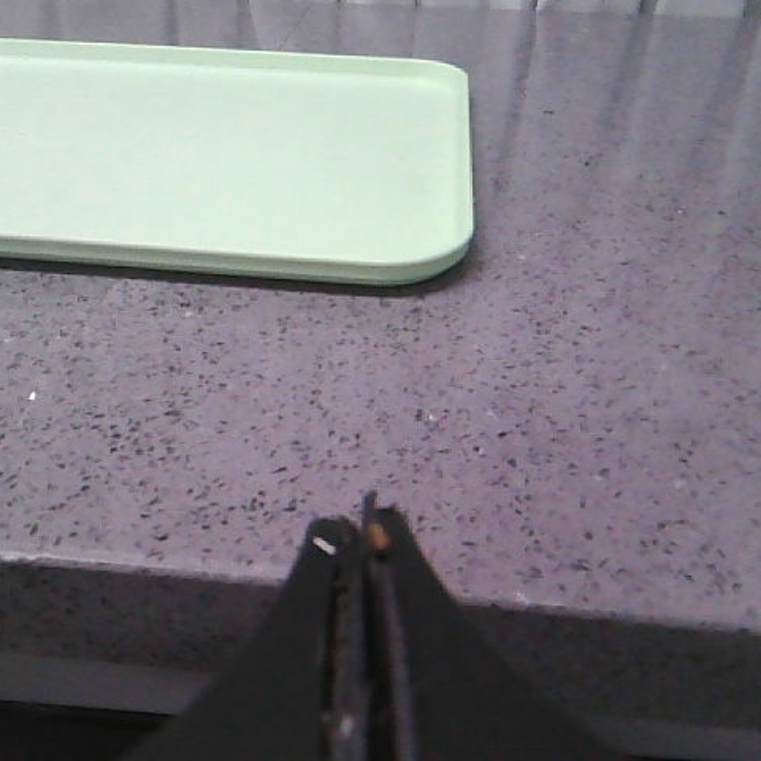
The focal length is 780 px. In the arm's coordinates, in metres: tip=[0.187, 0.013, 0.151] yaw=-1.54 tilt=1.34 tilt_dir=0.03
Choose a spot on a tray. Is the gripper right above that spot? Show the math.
Tray: pixel (159, 159)
Going straight down, the gripper lands at: (368, 750)
Offset right in the picture ~ -0.090 m
Offset up in the picture ~ 0.279 m
Picture right, in the arm's axes = (cos(yaw), sin(yaw)) = (cos(-1.54), sin(-1.54)) = (0.031, -1.000)
Picture up, in the arm's axes = (-sin(yaw), cos(yaw)) = (1.000, 0.031)
Move = offset right * picture right + offset up * picture up = -0.090 * (0.031, -1.000) + 0.279 * (1.000, 0.031) = (0.276, 0.099) m
Goal = tip + move = (0.187, 0.013) + (0.276, 0.099) = (0.463, 0.112) m
Length of the move = sqrt(0.276**2 + 0.099**2) = 0.293 m
Lined up (within 0.02 m)? 0.293 >= 0.02, so no
